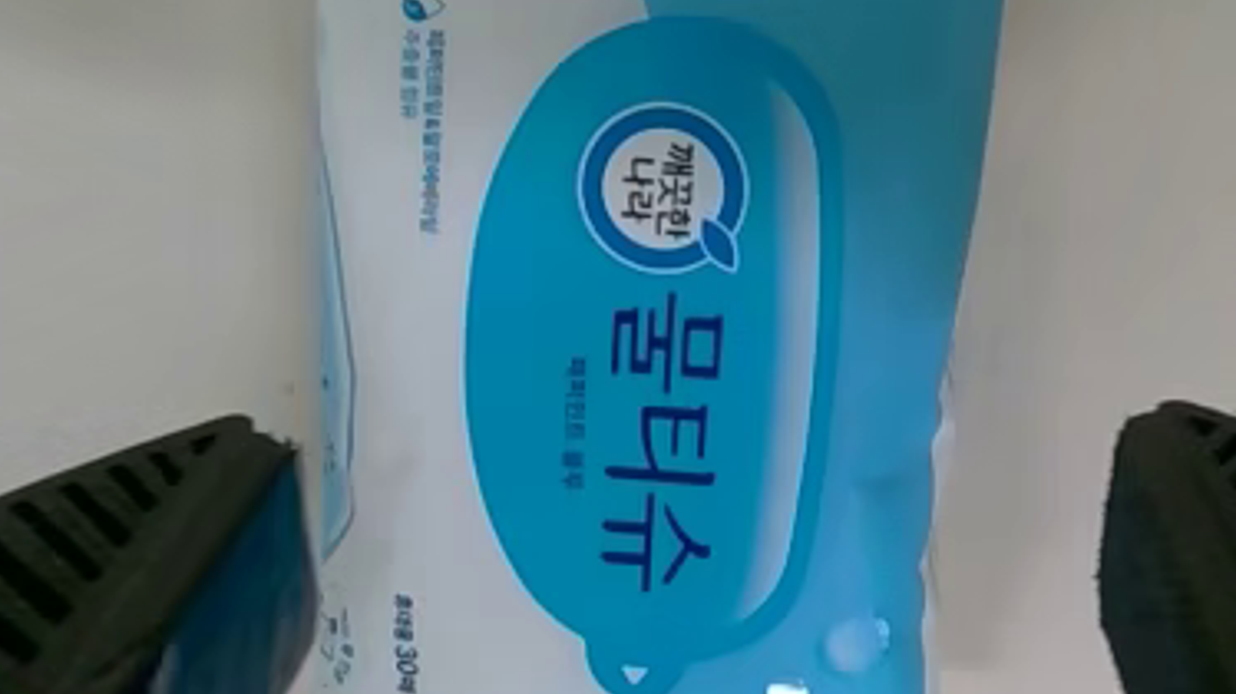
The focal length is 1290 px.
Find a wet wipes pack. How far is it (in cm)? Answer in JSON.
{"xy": [659, 31], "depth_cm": 14.5}
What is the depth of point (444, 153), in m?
0.147
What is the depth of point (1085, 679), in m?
0.216
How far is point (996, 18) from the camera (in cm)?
15.5
